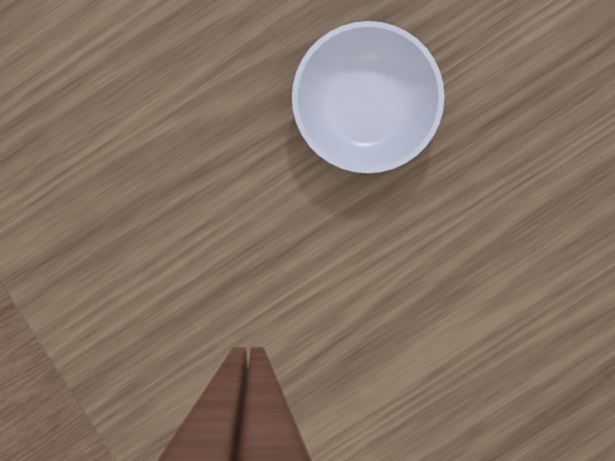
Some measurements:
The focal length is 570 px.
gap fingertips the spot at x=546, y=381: 27 cm
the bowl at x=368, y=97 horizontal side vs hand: right
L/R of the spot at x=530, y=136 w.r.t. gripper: right
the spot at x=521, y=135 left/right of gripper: right
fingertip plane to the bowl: 24 cm
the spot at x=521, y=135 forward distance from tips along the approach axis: 23 cm
